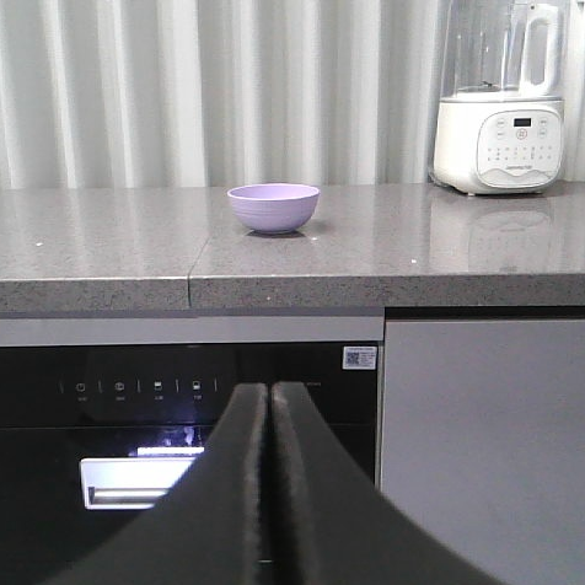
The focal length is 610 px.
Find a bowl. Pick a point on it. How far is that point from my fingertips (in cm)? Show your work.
Where the fingertips would meet: pixel (270, 429), depth ≈ 12.0 cm
Bowl: pixel (280, 208), depth ≈ 82.7 cm
Ahead = object depth - fingertip depth = 82.7 - 12.0 = 70.7 cm
Right of the fingertips ≈ 1.4 cm
Down from the fingertips ≈ -12.3 cm
Total distance = √(ahead² + right² + down²) = √(70.7² + 1.4² + (-12.3)²) = 71.8 cm
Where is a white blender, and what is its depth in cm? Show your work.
Pixel: (499, 134)
Edges: (442, 94), (562, 98)
Span in the image = √((562 - 442)² + (98 - 94)²) = 120 px
Physical span ≈ 20.9 cm
Distance from the camera = focal length × physical span / span in the image = 610 × 20.9 / 120 = 106.2 cm
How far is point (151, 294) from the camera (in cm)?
69.9
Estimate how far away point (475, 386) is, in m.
0.74
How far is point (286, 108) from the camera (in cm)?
128.0
